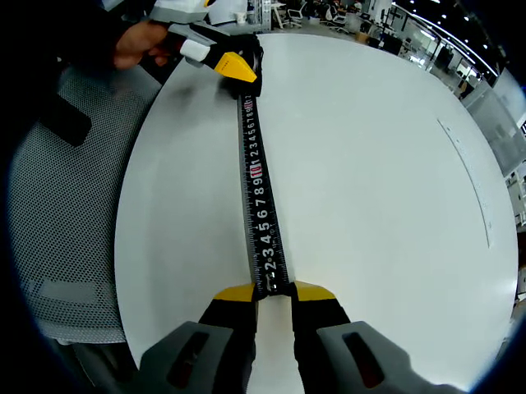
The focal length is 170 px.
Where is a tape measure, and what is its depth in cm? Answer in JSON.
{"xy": [264, 238], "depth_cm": 12.6}
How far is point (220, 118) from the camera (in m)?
0.19
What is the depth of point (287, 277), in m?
0.11
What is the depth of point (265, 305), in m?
0.12
